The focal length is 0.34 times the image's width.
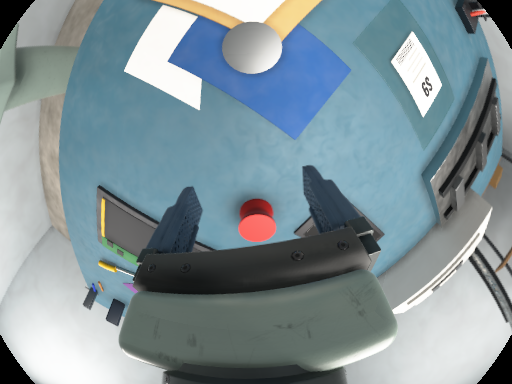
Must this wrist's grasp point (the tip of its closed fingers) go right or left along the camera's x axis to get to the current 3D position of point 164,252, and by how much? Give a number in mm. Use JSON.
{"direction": "left", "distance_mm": 45}

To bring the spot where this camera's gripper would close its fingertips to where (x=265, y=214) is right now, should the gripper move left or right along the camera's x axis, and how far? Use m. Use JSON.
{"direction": "right", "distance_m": 0.023}

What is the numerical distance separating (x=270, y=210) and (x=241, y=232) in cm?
7.3

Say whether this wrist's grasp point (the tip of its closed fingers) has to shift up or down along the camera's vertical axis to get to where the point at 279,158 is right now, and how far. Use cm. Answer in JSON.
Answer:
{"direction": "up", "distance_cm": 5.8}

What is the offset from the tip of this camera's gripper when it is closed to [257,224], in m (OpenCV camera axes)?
(0.009, 0.061, 0.165)

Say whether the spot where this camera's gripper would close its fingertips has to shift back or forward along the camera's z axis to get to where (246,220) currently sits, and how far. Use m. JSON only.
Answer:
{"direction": "forward", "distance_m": 0.159}

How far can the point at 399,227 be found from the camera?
17.10 inches

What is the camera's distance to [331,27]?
0.183 metres

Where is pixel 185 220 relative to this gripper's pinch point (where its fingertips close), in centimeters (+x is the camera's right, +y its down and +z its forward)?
(-4.6, 2.3, -3.1)

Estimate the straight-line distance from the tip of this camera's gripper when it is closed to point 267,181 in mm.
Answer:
182

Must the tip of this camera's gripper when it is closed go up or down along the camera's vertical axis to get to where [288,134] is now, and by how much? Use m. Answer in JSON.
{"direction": "up", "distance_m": 0.095}

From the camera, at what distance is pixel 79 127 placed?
0.777 feet

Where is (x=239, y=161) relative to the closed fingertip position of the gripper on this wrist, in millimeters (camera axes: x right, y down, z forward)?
(-23, -52, 156)

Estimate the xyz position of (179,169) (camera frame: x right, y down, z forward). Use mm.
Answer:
(-145, -43, 311)

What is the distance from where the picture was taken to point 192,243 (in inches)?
4.76

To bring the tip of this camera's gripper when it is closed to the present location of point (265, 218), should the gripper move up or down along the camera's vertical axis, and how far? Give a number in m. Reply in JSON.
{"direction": "down", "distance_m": 0.049}

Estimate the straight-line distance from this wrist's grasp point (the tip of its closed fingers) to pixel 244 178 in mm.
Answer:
176

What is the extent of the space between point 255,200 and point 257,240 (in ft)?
0.261

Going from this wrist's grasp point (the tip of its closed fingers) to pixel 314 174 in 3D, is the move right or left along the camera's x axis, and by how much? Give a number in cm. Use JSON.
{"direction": "right", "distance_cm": 5.0}

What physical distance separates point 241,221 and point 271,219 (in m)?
0.054
